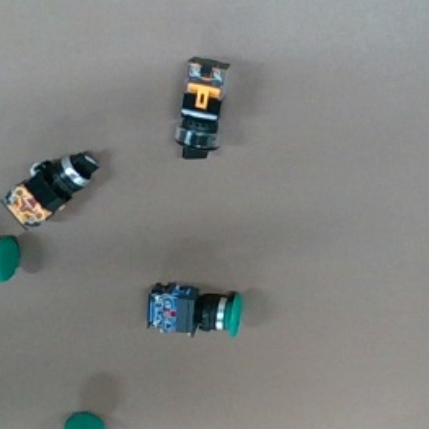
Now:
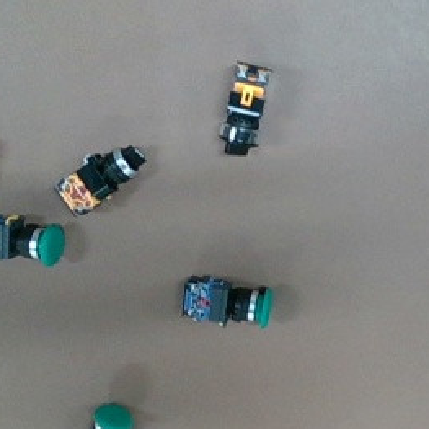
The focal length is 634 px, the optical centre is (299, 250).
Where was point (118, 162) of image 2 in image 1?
[67, 171]
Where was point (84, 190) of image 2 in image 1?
[33, 202]
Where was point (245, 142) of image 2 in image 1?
[203, 147]
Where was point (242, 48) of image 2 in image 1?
[195, 41]
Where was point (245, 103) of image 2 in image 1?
[200, 105]
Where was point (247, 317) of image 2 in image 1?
[215, 326]
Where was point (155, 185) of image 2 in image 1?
[111, 191]
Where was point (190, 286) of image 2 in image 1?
[154, 296]
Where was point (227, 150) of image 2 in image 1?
[185, 155]
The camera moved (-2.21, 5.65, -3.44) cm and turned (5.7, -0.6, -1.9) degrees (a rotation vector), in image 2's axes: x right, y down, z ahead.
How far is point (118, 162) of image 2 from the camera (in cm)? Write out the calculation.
In image 1: (67, 171)
Lens distortion: small
With the camera's turn undone = (67, 171) rotated by (-5.7, 0.6, 1.9) degrees = (78, 227)
Parallax in y = 227 − 162 = 65 px
Pixels from centre = 227 − 250 = -23 px
Depth = (focal length × move down − pixels from centre × move ahead) / parallax = (634 × 5.65 − (-23) × (-3.44)) / 65 = (3582.1 − 79.12) / 65 = 3502.98 / 65 = 53.9 cm
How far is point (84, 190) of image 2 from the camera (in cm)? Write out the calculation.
In image 1: (33, 202)
Lens distortion: small
With the camera's turn undone = (33, 202) rotated by (-5.7, 0.6, 1.9) degrees = (42, 257)
Parallax in y = 257 − 190 = 67 px
Pixels from centre = 257 − 250 = 7 px
Depth = (focal length × move down − pixels from centre × move ahead) / parallax = (634 × 5.65 − 7 × (-3.44)) / 67 = (3582.1 − (-24.08)) / 67 = 3606.18 / 67 = 53.8 cm
